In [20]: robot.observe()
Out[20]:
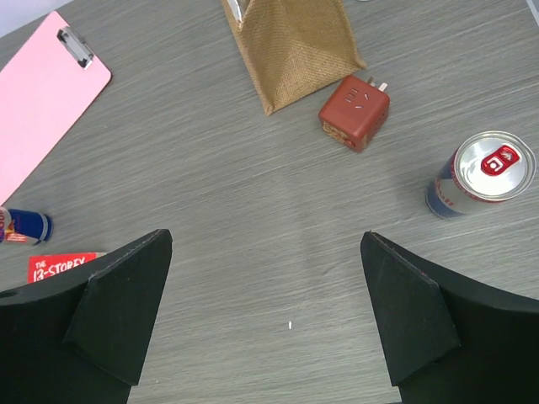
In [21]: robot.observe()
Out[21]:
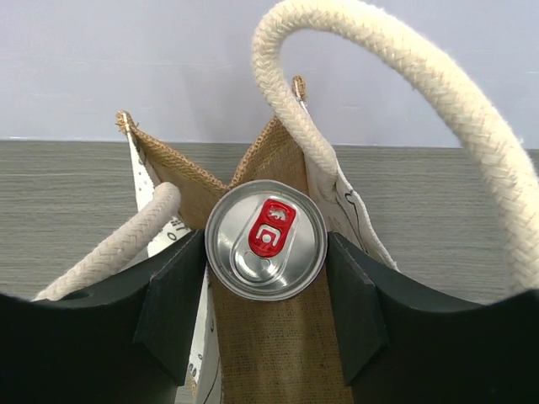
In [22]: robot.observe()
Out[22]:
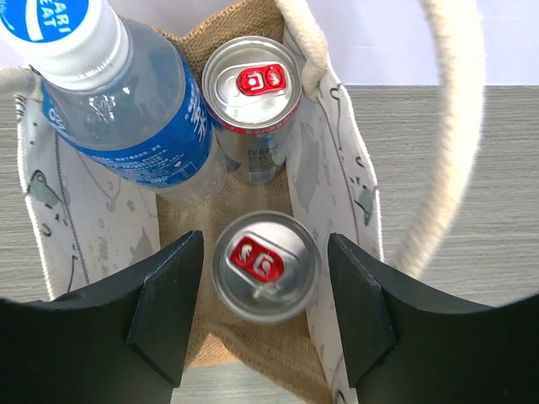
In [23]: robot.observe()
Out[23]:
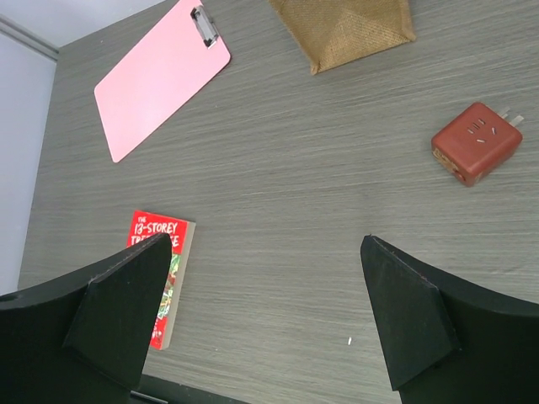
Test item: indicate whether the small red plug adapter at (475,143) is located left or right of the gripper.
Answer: right
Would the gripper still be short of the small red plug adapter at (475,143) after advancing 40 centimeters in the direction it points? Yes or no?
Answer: no
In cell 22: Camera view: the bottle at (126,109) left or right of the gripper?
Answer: left
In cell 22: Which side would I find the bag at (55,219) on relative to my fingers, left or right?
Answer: left
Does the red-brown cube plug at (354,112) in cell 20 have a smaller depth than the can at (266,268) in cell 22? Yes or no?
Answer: no
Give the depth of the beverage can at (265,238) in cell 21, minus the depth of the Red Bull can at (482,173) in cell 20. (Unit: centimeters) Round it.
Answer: -9 centimeters
